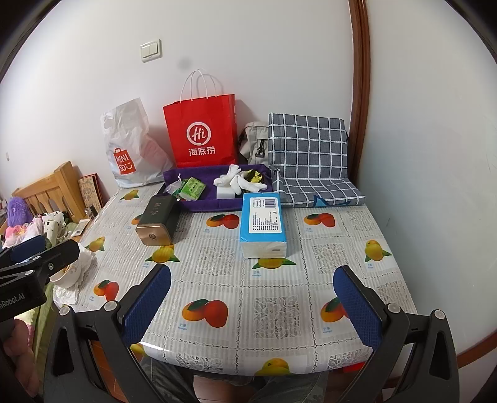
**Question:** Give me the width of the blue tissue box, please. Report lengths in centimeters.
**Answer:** 8.7 centimeters.

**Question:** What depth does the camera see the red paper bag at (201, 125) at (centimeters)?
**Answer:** 57.0 centimeters.

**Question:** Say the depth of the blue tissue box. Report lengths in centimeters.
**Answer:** 35.5 centimeters.

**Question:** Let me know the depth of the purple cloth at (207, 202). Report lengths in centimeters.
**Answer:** 48.7 centimeters.

